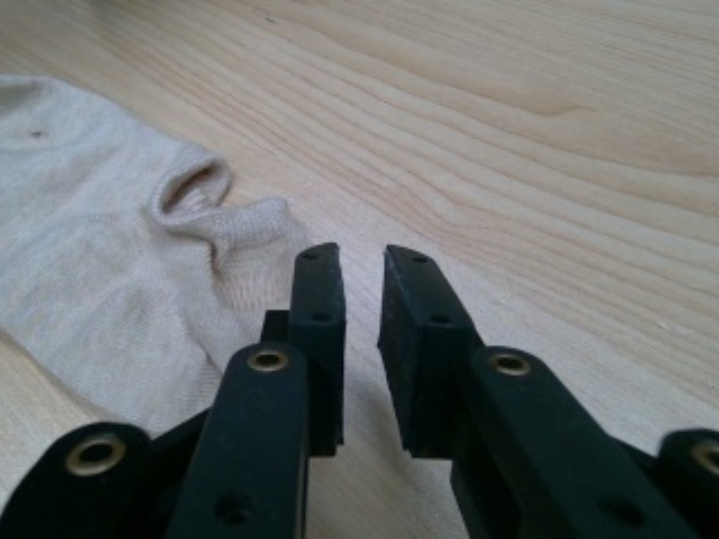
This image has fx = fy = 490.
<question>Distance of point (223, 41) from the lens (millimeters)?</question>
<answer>209mm</answer>
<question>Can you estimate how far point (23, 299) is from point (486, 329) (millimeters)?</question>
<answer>131mm</answer>
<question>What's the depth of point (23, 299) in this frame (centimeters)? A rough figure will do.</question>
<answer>13cm</answer>
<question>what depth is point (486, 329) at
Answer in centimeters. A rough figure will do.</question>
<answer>13cm</answer>
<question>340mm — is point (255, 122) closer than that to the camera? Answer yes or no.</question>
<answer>Yes</answer>
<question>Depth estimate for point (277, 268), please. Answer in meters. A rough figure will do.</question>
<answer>0.14m</answer>
